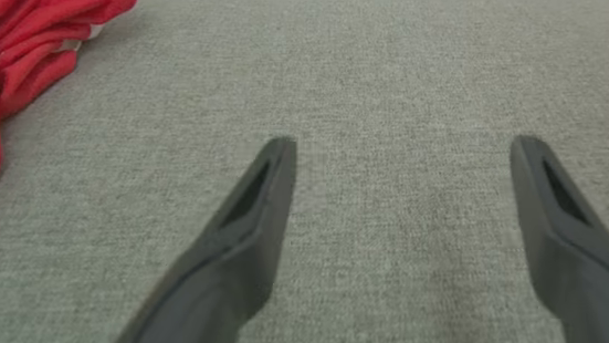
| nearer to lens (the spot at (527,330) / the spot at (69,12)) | The spot at (527,330). |
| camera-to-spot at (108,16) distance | 24.3cm. |
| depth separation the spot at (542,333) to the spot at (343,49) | 11.2cm. |
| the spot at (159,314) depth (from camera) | 7.3cm. |
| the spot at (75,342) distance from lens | 14.1cm. |
